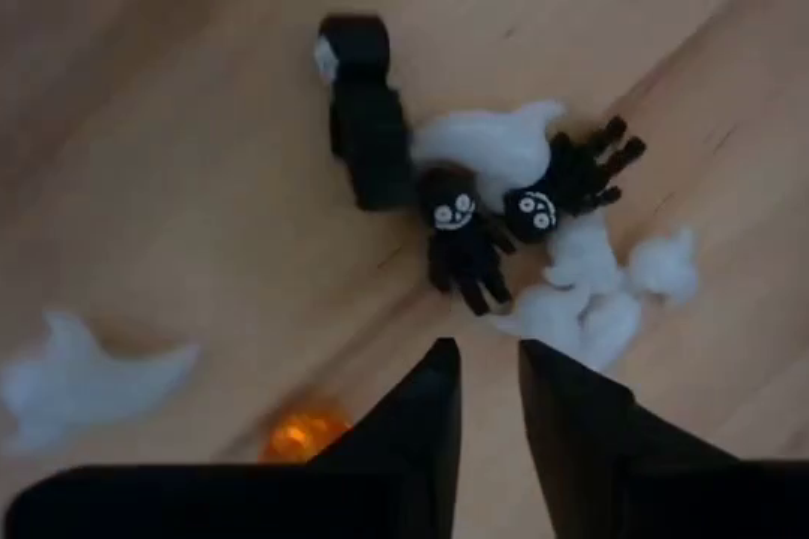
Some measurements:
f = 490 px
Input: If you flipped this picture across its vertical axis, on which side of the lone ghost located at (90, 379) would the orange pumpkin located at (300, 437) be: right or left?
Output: left
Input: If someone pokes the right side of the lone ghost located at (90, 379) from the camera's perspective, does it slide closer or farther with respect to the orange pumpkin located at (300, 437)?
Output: farther
